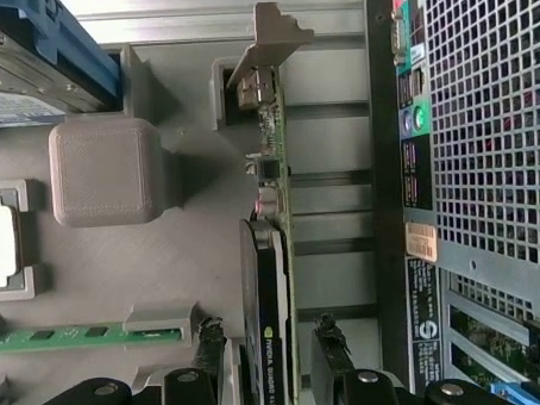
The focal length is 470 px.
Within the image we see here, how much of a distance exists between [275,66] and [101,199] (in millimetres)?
93

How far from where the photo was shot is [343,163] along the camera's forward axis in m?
0.276

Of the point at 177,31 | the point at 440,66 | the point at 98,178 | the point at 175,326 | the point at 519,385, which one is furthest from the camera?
the point at 177,31

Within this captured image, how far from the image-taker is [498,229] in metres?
0.173

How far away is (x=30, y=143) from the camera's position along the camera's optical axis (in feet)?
0.834

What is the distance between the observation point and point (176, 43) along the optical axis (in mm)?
266

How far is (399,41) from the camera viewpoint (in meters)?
0.246

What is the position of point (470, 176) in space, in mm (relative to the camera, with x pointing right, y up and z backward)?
(80, 10, -190)

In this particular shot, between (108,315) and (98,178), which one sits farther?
(108,315)

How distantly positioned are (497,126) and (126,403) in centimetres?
15.2

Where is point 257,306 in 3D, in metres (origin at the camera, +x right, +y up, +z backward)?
(-0.005, -0.043, -0.193)

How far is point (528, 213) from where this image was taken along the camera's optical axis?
15.4cm

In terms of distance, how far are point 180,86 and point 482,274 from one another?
181 millimetres

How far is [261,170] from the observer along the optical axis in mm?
201

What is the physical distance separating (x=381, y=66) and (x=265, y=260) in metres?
0.132

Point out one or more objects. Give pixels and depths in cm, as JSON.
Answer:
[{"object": "grey holder tray", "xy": [190, 253], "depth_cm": 26.7}, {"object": "silver end bracket", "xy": [267, 43], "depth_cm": 14.7}, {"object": "gpu", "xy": [267, 313], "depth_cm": 19.3}]

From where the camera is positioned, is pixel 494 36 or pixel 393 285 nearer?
pixel 494 36

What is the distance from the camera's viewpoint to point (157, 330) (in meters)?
0.245
